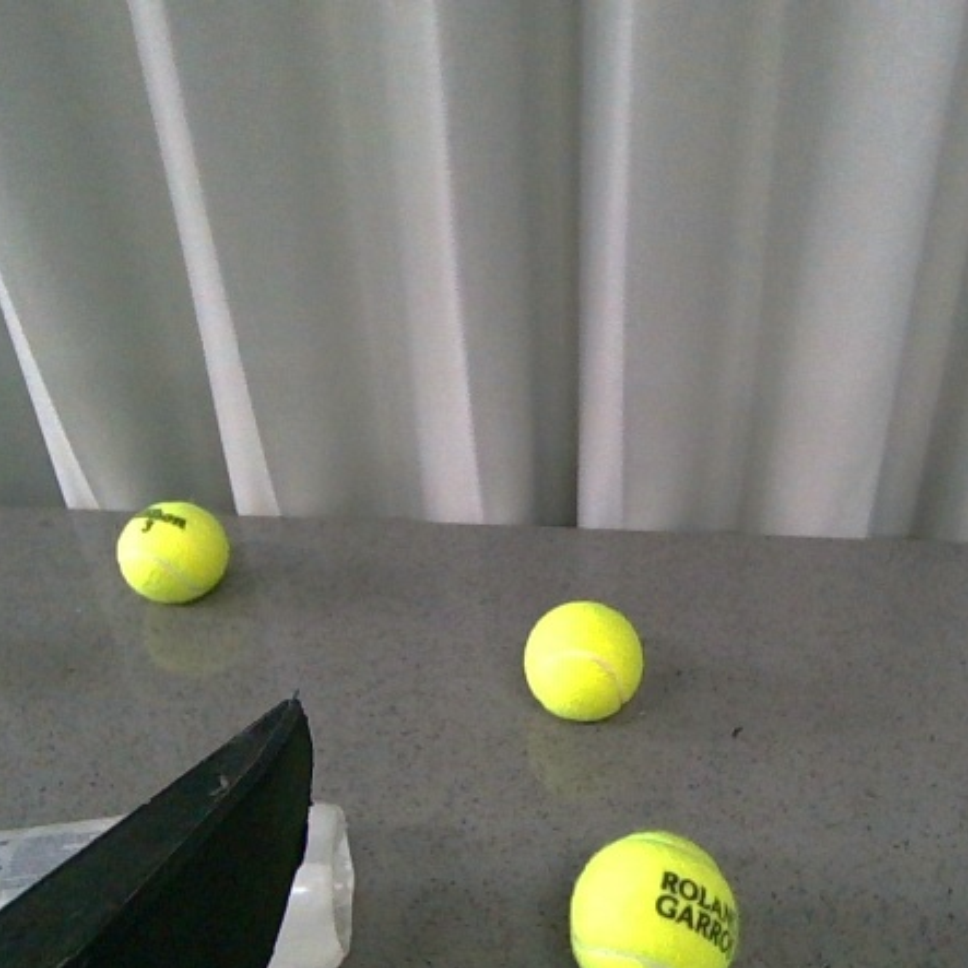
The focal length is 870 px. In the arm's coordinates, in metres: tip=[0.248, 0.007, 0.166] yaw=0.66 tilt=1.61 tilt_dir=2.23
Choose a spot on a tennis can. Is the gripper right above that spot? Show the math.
Tennis can: pixel (320, 896)
Where the gripper would land: below the picture
Gap right in the picture ≈ -0.113 m
Gap up in the picture ≈ 0.143 m
Picture right, in the arm's axes = (cos(yaw), sin(yaw)) = (cos(0.66), sin(0.66)) = (0.790, 0.613)
Picture up, in the arm's axes = (-sin(yaw), cos(yaw)) = (-0.613, 0.790)
Move = gap right × picture right + gap up × picture up = -0.113 × (0.790, 0.613) + 0.143 × (-0.613, 0.790) = (-0.177, 0.044) m
Goal = tip + move = (0.248, 0.007) + (-0.177, 0.044) = (0.071, 0.051) m
Distance to move = √((-0.177)² + 0.044²) = 0.182 m
Lined up (within 0.02 m)? 0.182 ≥ 0.02, so no
